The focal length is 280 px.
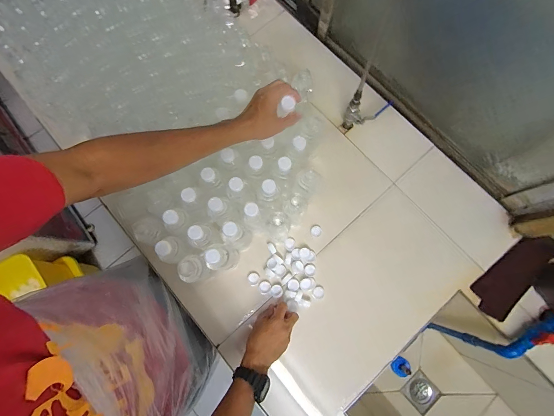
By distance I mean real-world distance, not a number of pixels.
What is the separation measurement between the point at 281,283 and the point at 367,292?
0.280 metres

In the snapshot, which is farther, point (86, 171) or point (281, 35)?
point (281, 35)

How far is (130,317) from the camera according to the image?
0.430 meters

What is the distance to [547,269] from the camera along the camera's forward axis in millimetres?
677

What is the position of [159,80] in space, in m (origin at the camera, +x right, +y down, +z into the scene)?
(-0.263, -0.284, 0.619)

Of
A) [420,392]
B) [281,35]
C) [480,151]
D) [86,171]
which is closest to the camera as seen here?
[86,171]

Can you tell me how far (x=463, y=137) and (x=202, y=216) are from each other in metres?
0.660

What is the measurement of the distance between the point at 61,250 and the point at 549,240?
1760 millimetres

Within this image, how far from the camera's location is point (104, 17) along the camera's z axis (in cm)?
66.5

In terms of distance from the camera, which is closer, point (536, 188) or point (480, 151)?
point (536, 188)

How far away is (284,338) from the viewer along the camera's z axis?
56.4 cm

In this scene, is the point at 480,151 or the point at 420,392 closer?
the point at 480,151

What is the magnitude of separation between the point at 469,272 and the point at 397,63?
568 mm

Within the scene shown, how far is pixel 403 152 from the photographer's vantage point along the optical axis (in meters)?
0.764

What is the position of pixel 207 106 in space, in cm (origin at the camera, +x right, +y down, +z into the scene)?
(-15.0, -21.7, 59.3)

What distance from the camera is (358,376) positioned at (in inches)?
25.54

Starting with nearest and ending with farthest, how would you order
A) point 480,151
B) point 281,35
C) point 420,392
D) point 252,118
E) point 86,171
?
point 86,171
point 252,118
point 480,151
point 281,35
point 420,392

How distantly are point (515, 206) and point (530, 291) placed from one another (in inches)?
8.14

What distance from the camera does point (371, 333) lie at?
712 millimetres

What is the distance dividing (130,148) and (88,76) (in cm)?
38.4

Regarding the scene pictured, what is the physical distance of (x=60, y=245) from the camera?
1.233 meters

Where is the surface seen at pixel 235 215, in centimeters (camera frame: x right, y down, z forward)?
(-8.8, 1.6, 59.5)

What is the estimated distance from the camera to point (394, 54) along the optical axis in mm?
729
